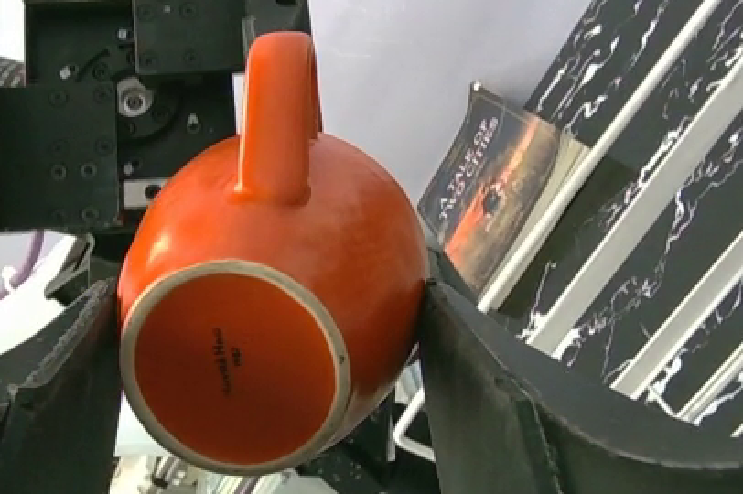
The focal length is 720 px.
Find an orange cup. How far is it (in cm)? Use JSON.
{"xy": [275, 266], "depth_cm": 10.9}
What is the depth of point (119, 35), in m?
0.259
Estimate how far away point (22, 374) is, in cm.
9.4
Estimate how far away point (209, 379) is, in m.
0.115
